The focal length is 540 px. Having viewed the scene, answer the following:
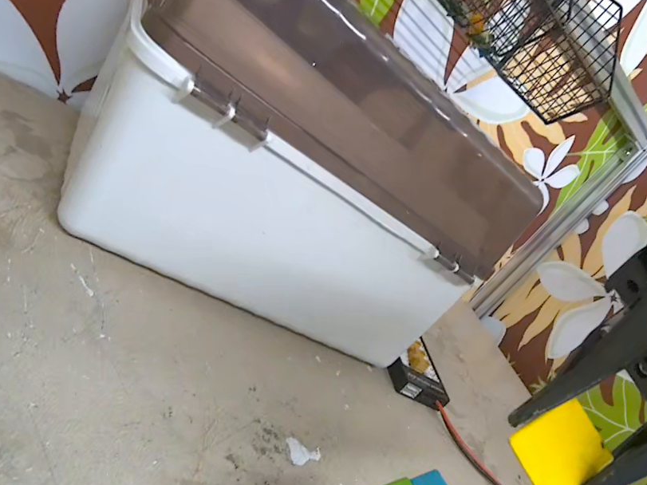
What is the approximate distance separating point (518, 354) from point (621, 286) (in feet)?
2.407

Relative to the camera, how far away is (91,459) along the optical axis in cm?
26.7

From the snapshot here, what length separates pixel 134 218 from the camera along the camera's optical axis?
1.221ft

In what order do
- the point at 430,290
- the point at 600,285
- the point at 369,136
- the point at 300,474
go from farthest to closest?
1. the point at 600,285
2. the point at 430,290
3. the point at 369,136
4. the point at 300,474

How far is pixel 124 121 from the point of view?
1.108 feet

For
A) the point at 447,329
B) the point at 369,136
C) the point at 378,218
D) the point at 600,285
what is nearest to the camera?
the point at 369,136

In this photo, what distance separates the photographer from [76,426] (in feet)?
0.905

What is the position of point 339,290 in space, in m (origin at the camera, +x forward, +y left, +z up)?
(0.439, -0.016, -0.039)

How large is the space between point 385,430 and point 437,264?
0.142 m

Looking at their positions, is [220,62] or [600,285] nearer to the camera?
[220,62]

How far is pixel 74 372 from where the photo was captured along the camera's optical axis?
30.0cm

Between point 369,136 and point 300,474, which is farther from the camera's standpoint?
point 369,136

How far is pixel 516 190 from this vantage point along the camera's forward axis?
1.408ft

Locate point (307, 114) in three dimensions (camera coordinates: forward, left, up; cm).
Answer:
(35.8, 0.7, 7.4)

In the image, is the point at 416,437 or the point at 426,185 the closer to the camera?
the point at 426,185

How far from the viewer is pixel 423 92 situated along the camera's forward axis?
372 millimetres

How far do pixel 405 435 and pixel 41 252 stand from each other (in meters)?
0.311

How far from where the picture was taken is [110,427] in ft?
0.940

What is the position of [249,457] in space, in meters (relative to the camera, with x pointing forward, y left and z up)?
(0.330, 0.044, -0.127)

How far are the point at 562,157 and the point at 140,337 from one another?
0.717 meters

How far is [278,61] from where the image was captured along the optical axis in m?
0.338

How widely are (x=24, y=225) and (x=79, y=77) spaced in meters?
0.225

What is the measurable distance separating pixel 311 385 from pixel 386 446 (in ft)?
0.266
